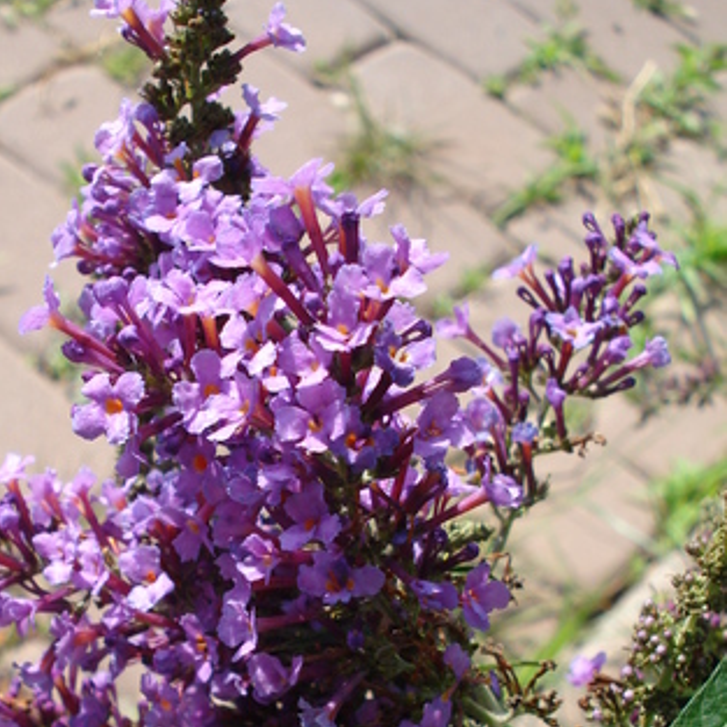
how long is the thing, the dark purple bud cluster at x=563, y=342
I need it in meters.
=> 0.065 m
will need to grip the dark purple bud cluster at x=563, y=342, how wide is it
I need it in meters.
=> 0.042 m
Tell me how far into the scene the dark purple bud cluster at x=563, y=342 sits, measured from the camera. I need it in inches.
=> 16.8 in
